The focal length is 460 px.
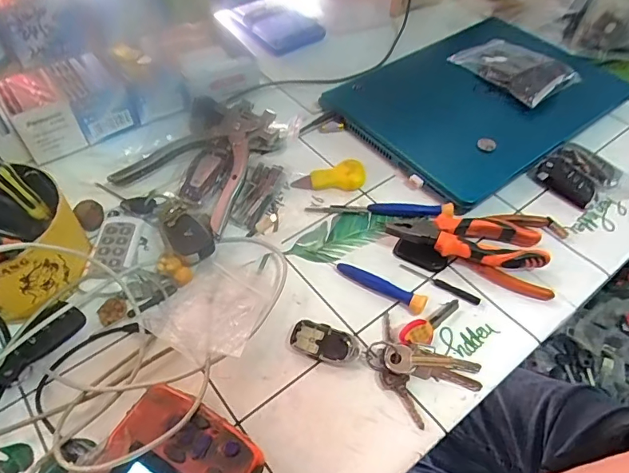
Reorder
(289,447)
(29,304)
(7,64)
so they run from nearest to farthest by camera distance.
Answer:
(289,447) < (29,304) < (7,64)

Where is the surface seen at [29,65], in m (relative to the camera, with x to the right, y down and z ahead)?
(-0.271, -0.163, 0.435)

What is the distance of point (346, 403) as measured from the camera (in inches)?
14.12

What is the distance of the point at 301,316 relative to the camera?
406 millimetres

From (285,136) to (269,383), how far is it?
283 mm

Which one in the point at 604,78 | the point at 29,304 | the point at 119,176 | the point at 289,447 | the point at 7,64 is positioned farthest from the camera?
the point at 604,78

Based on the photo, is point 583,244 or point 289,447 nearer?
point 289,447

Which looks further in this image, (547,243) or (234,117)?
(234,117)

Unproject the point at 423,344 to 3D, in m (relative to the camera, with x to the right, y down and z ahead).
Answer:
(0.090, 0.089, 0.378)

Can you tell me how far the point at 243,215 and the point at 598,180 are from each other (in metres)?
0.379

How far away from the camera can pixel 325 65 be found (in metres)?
0.855

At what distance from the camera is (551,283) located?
16.90 inches

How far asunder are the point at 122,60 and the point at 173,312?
15.53 inches

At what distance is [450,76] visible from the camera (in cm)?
63.3

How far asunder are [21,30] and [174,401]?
1.166 ft

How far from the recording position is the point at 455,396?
365mm

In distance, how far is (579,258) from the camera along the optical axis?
0.448 meters

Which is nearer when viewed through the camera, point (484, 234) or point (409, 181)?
point (484, 234)

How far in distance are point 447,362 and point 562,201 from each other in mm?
243

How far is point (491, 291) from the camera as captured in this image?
0.424 m

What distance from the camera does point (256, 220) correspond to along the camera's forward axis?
0.460 m

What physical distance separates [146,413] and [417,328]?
219mm

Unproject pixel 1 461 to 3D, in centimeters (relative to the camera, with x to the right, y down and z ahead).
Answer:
(-22.5, 16.1, 32.8)
